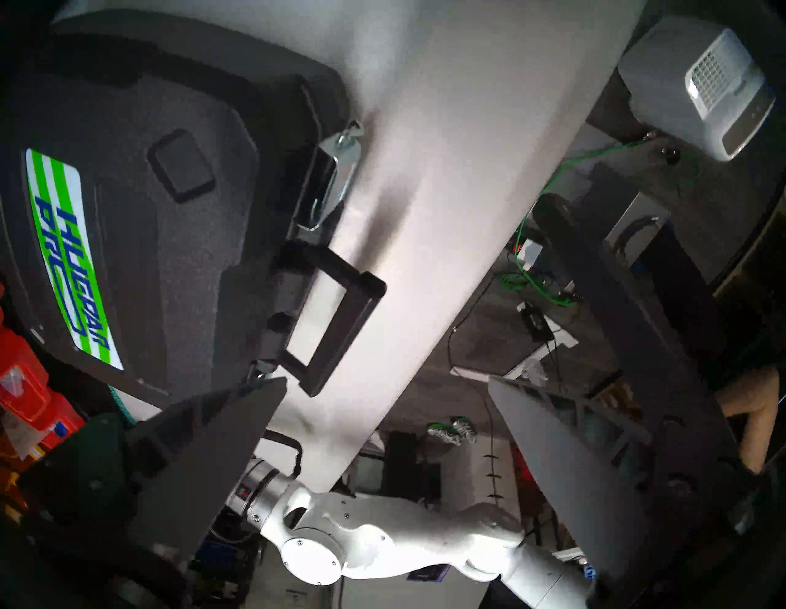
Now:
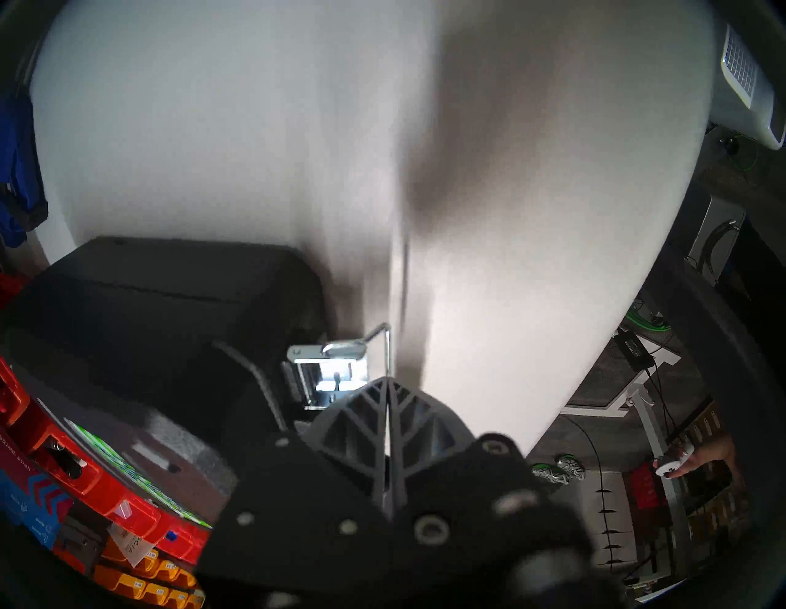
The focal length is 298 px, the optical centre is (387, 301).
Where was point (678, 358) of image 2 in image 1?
[576, 342]
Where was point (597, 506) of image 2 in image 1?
[484, 470]
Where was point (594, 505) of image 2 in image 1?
[482, 469]
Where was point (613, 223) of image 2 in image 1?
[553, 68]
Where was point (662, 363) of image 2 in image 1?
[560, 344]
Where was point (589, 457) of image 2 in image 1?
[483, 423]
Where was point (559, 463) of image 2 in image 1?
[454, 424]
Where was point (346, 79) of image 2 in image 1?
out of view
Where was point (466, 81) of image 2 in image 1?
out of view
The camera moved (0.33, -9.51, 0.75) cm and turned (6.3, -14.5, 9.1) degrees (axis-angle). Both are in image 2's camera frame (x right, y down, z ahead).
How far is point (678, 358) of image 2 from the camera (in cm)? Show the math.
Match in image 1: (576, 342)
Lens distortion: too large to triangulate
Depth by eye ≈ 119.0 cm
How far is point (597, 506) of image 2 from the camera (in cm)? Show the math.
Match in image 1: (484, 470)
Lens distortion: too large to triangulate
Depth by eye ≈ 179.0 cm
